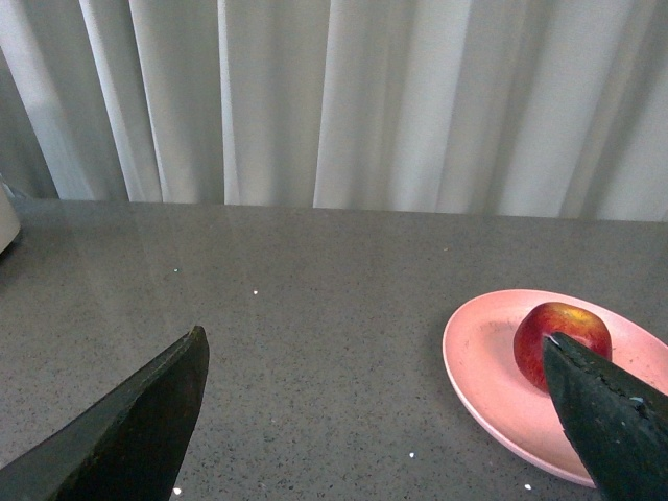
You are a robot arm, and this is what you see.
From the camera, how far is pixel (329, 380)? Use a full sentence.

In camera coordinates, pixel (329, 380) has a depth of 0.397m.

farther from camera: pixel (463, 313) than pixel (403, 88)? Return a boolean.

False

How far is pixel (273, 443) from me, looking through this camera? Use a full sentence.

Pixel (273, 443) sits 0.340m from the camera.

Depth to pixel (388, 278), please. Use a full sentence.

Pixel (388, 278) has a depth from the camera of 0.543m.

